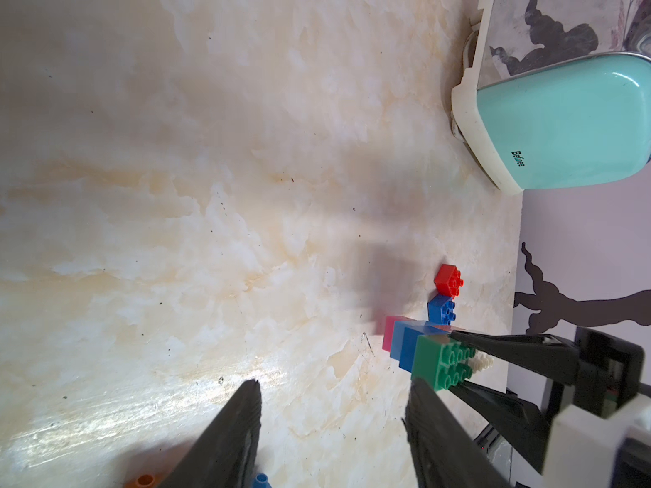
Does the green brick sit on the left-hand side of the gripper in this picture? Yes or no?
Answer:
no
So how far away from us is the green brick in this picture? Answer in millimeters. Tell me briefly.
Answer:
About 197 mm.
